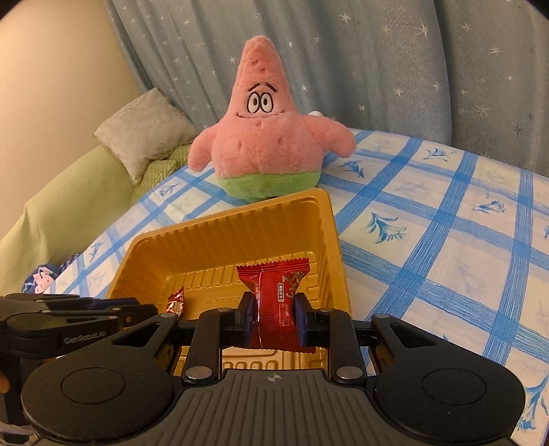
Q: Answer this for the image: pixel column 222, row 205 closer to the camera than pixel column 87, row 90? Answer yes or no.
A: yes
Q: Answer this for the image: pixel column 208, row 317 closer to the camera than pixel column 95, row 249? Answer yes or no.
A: yes
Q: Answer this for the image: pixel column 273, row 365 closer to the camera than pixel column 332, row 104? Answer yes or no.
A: yes
